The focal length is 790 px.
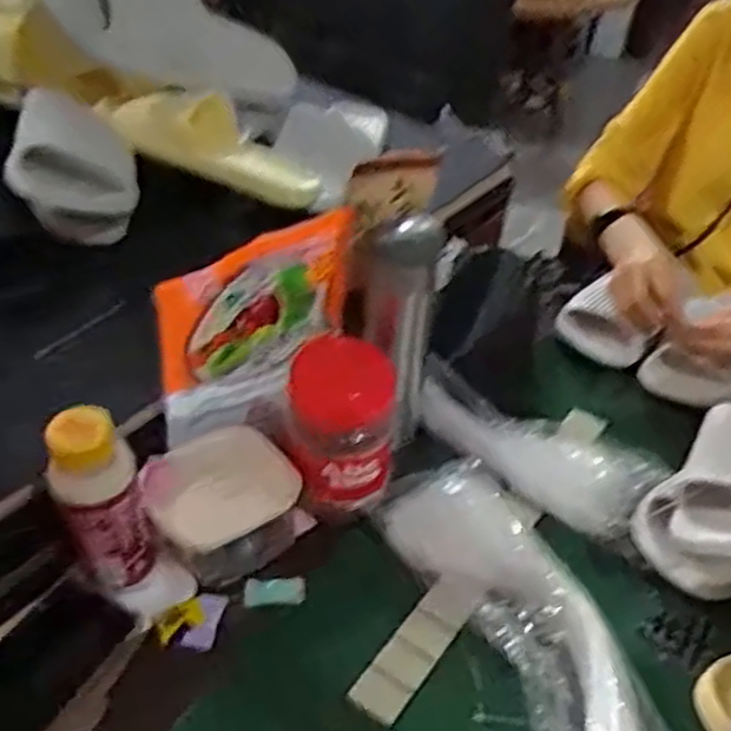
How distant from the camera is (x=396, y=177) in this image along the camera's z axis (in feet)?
2.24

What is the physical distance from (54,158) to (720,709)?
0.71 m

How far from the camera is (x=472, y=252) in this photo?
91.6 cm

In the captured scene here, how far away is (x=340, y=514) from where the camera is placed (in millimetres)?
672

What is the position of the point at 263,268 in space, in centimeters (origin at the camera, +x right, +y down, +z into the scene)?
(-7.6, -7.2, 59.5)

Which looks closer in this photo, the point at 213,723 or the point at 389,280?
the point at 213,723

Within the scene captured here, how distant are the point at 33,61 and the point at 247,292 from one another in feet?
1.77

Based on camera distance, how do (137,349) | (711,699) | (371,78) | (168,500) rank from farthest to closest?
(371,78) → (137,349) → (168,500) → (711,699)

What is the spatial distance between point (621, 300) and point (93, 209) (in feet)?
1.84

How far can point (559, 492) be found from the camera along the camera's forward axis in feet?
2.28

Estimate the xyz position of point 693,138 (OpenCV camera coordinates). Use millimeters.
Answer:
(432, -298, 1031)

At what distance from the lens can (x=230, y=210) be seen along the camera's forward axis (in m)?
0.87

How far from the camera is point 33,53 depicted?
0.93 meters

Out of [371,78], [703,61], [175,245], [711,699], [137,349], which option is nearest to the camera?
[711,699]

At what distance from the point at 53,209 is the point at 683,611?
634 mm

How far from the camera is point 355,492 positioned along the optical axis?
66.2 cm

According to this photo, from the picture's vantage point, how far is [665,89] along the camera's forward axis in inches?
40.55

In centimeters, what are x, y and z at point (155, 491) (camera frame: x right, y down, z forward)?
(-16.4, 9.8, 61.6)

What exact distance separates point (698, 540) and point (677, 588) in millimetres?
72

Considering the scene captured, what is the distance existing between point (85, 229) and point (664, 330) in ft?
2.01

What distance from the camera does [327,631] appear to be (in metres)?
0.60

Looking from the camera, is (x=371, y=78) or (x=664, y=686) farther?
(x=371, y=78)
